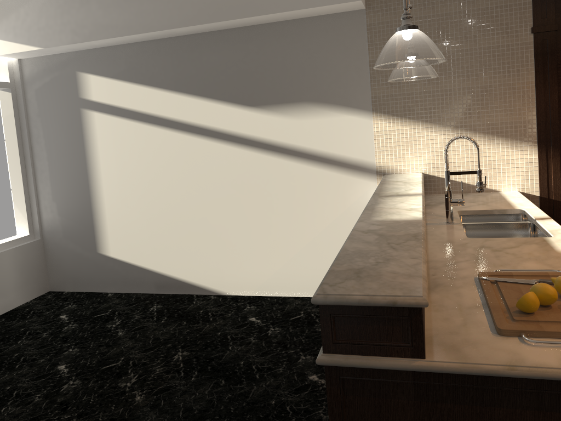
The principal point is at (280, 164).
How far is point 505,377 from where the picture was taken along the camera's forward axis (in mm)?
1304

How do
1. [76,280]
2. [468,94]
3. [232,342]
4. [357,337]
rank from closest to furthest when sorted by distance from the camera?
[357,337] < [232,342] < [468,94] < [76,280]

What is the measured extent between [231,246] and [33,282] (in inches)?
86.8

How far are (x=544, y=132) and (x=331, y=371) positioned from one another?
310 cm

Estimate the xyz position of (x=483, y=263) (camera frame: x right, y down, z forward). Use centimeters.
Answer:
(90, 43, 213)

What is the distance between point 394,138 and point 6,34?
3.81 meters

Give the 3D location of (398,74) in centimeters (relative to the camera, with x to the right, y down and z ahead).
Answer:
(73, -56, 302)

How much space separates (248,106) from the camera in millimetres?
4400

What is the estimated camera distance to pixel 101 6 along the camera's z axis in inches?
172

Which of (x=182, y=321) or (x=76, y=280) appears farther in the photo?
(x=76, y=280)

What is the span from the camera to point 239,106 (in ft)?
14.5

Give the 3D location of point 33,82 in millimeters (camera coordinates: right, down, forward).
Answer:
(-2566, -855, 5030)

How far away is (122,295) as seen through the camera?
16.1 ft

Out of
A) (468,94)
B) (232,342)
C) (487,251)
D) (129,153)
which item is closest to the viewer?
(487,251)

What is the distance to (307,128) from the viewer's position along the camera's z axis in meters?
4.27

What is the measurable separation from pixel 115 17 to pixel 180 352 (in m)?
2.91

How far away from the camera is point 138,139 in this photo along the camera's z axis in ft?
15.6

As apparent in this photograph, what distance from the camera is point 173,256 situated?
15.7ft

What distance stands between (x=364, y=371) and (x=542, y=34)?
10.7 ft

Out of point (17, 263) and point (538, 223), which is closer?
point (538, 223)

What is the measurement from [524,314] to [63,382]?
296cm

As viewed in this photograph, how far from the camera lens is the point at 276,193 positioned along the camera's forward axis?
4.41 meters

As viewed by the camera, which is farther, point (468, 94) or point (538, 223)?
point (468, 94)
